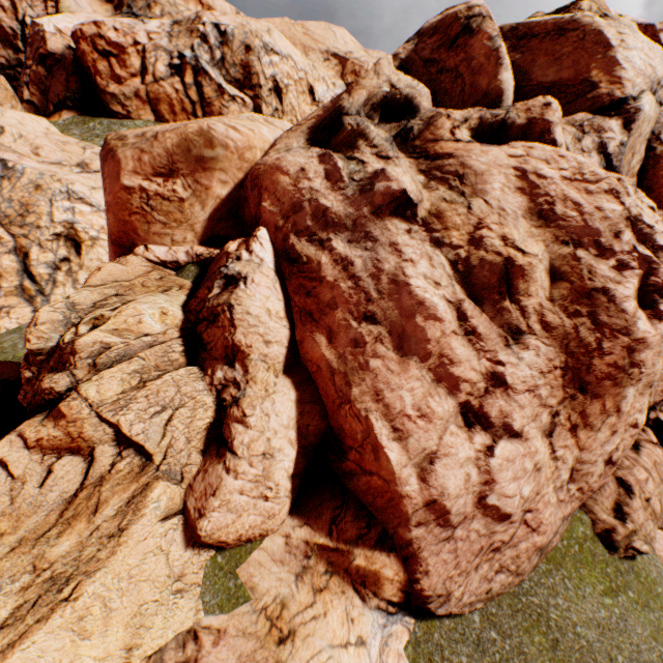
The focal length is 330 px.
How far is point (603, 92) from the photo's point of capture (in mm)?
7461

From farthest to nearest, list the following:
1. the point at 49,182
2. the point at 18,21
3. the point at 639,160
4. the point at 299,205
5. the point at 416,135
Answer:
1. the point at 18,21
2. the point at 49,182
3. the point at 639,160
4. the point at 416,135
5. the point at 299,205

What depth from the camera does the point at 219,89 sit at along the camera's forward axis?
4872 centimetres

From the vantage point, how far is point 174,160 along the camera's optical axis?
22.7 feet

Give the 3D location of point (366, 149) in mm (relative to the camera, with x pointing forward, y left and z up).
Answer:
(6602, -691, 3621)

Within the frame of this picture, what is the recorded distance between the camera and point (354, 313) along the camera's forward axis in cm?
561

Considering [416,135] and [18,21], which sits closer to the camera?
[416,135]

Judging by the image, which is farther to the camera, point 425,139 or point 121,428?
point 425,139

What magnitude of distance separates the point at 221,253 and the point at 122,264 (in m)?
2.10

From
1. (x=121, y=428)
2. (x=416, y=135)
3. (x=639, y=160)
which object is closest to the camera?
(x=121, y=428)

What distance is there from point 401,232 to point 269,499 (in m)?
4.95

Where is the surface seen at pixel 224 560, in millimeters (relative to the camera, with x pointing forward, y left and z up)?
(5176, 1674, -3583)

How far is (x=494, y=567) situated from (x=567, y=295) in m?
4.37

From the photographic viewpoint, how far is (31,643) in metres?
4.04

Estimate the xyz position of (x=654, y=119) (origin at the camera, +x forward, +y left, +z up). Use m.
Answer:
(8.29, -8.07, 5.30)

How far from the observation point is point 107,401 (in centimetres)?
538

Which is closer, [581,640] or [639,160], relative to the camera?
[581,640]

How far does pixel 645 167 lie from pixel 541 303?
7139 mm

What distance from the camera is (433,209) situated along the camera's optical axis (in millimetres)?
5828

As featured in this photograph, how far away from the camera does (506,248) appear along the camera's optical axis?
5.23m

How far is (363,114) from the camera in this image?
703 centimetres

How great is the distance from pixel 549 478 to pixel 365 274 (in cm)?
437

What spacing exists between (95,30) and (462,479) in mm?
68023
